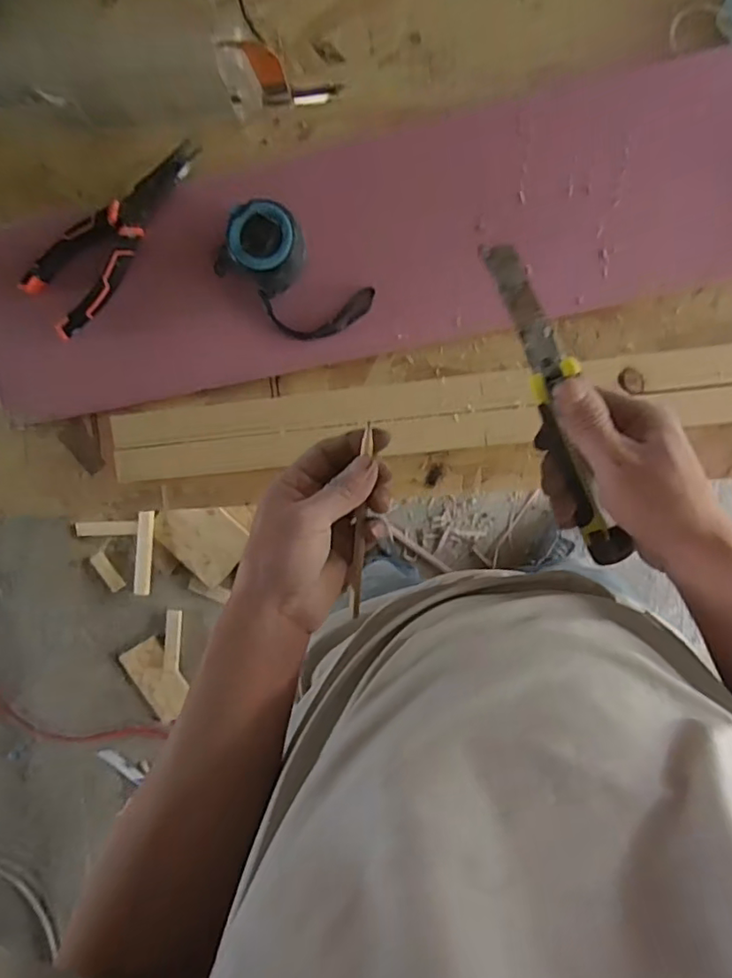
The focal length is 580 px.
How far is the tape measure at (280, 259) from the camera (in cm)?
46.5
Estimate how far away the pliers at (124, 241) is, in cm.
48.3
